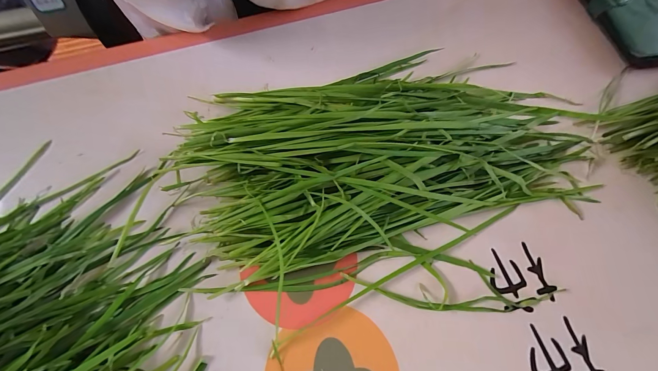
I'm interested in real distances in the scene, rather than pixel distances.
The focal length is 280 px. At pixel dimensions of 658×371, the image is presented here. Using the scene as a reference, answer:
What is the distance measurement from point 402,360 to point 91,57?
5.989 ft

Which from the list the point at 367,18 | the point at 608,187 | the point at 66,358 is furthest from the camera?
the point at 367,18

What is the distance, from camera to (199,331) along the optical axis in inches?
8.38

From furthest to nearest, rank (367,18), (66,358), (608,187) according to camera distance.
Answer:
1. (367,18)
2. (608,187)
3. (66,358)

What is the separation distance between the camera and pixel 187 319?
0.708ft

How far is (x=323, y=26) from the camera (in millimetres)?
349

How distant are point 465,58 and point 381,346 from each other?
300 mm

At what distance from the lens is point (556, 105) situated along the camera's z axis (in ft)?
0.894

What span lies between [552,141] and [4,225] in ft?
1.643

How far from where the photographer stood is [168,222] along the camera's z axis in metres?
0.246

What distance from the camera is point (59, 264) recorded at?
228 mm

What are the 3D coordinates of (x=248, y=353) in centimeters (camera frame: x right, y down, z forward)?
(-6.0, 12.5, 20.8)

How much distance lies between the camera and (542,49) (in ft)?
1.017

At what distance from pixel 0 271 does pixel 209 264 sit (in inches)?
6.31

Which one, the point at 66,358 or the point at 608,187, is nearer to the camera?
the point at 66,358

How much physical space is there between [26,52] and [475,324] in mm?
1263

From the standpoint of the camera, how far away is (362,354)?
0.205 metres

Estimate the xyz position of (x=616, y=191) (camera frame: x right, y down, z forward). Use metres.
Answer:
(0.250, 0.005, 0.242)

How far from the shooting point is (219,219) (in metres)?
0.226

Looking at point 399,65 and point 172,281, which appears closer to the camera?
point 172,281

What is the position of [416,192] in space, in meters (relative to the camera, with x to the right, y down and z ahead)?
(0.069, 0.006, 0.221)

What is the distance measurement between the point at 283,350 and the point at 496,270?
0.581 ft

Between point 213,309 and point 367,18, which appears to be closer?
point 213,309
